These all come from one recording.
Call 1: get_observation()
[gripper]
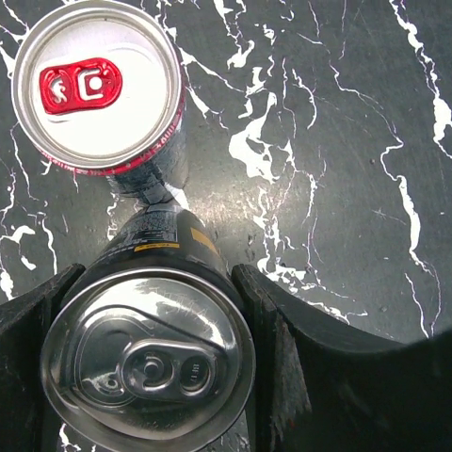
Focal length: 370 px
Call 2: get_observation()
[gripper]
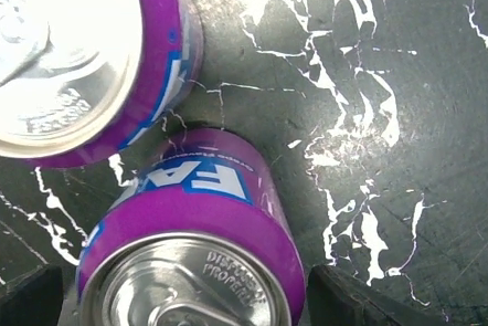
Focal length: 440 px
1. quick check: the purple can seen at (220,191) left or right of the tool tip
right
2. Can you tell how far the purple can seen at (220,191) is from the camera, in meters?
0.113
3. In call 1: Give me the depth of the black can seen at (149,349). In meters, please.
0.092
